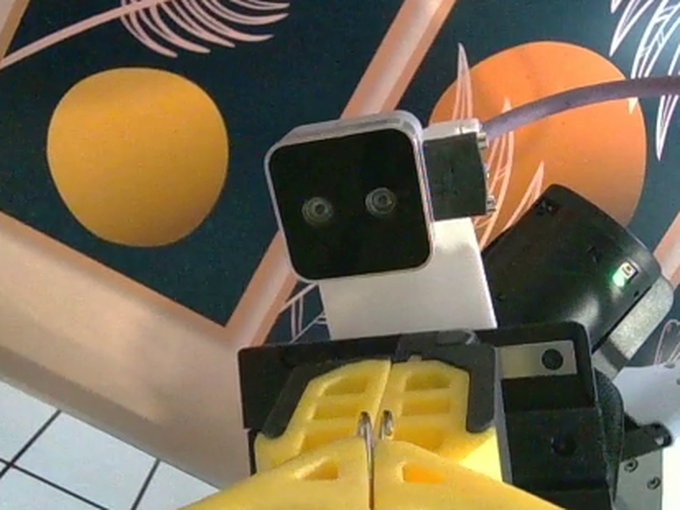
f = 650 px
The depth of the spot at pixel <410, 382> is 15.3 centimeters.
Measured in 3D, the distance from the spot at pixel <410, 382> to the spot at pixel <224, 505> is 8.6 centimeters.
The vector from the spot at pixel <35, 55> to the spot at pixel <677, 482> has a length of 62.5 centimeters.
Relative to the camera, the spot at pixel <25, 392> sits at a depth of 60.2 centimeters.
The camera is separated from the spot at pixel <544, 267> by 24.8 centimeters.
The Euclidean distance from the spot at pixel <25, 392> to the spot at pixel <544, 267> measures 52.3 centimeters.
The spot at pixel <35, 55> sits 62.0 centimeters from the camera.
